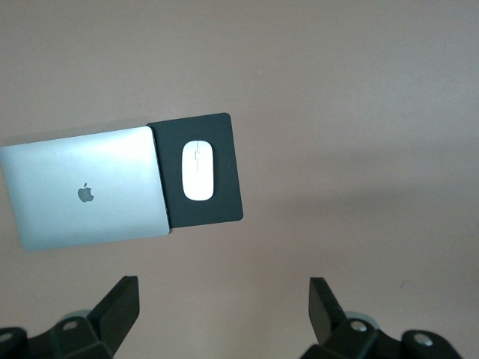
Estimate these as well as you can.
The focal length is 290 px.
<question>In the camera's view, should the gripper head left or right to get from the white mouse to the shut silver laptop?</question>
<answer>left</answer>
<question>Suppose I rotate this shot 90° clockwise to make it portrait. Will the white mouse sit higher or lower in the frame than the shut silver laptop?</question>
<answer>lower</answer>
